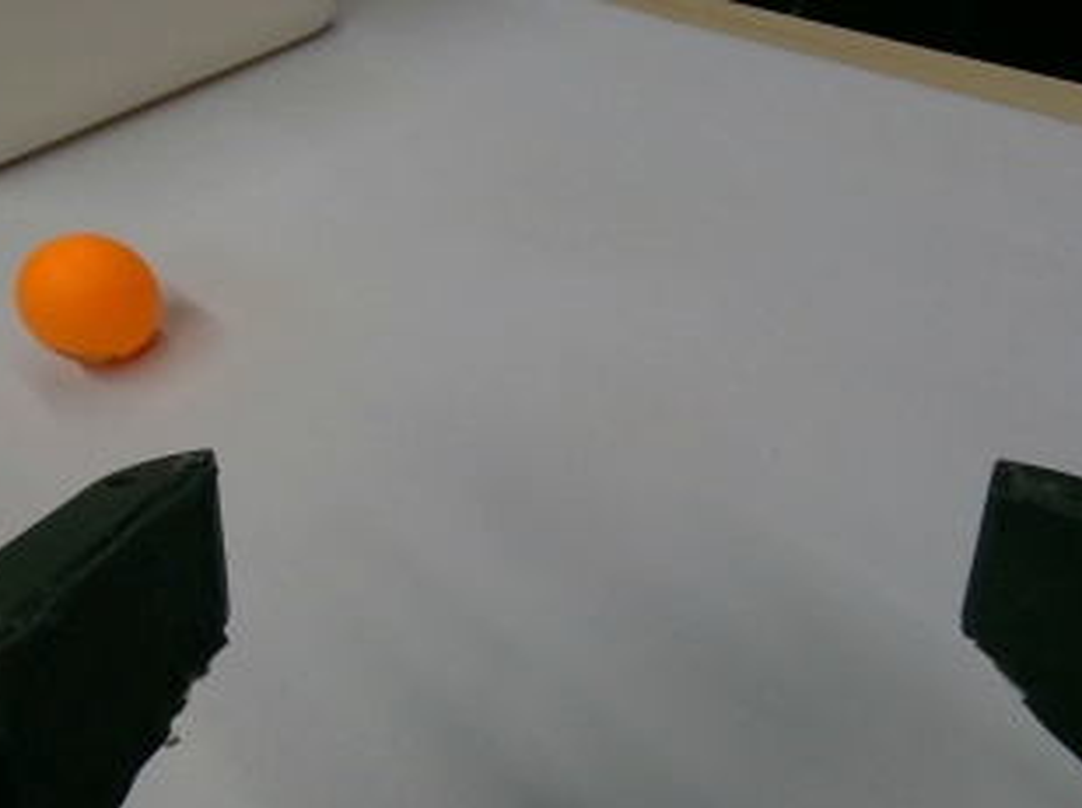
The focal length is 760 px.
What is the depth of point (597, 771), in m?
0.154
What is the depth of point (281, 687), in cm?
16.9
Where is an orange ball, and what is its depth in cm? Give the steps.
Pixel: (89, 295)
Opposite edges: (87, 236), (87, 362)
Span in pixels = 362 - 236 = 126 px
Real span ≈ 3.8 cm
Distance from the camera = focal length × real span / span in pixels = 760 × 3.8 / 126 = 22.9 cm
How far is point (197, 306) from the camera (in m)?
0.263
